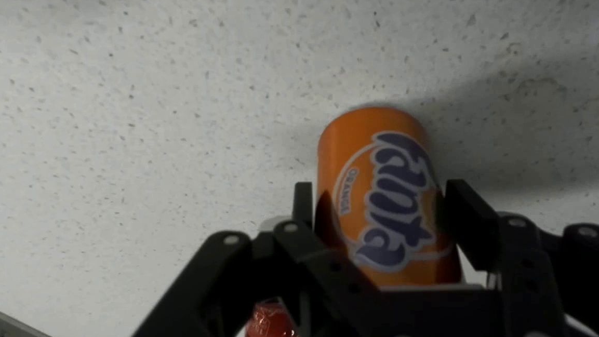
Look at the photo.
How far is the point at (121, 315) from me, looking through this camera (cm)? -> Somewhere near 39.6 centimeters.
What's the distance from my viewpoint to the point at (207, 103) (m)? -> Roughly 0.186 meters.
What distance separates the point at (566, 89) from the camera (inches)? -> The camera is 6.3 inches from the point at (566, 89).
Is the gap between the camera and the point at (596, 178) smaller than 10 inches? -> yes
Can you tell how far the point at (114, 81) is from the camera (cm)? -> 18.3 centimeters from the camera.
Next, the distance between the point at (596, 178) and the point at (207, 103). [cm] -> Roughly 20.3 centimeters in a straight line.
